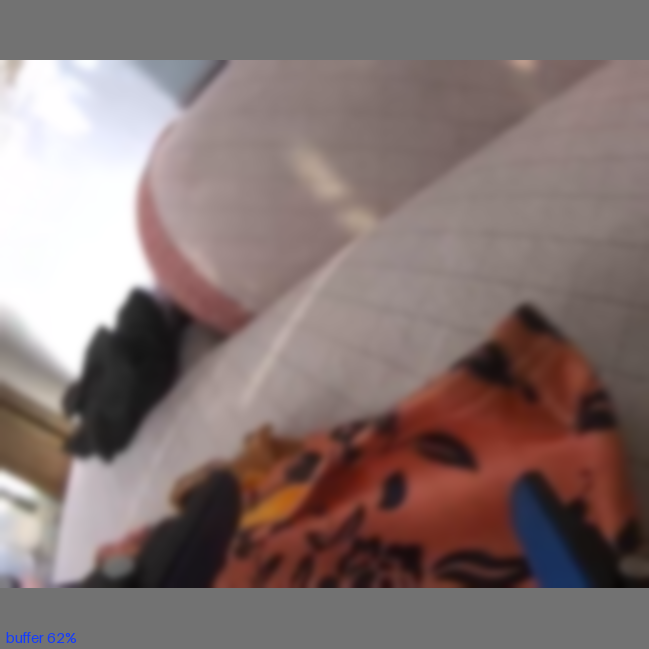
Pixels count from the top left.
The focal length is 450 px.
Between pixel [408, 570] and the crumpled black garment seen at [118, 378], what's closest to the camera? Pixel [408, 570]
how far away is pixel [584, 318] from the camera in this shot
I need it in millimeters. 198 millimeters
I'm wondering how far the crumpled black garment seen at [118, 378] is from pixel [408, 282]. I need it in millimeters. 421 millimeters
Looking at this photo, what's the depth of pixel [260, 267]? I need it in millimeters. 500 millimeters
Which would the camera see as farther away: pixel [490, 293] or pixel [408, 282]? Pixel [408, 282]
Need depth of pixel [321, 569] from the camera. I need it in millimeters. 204 millimeters
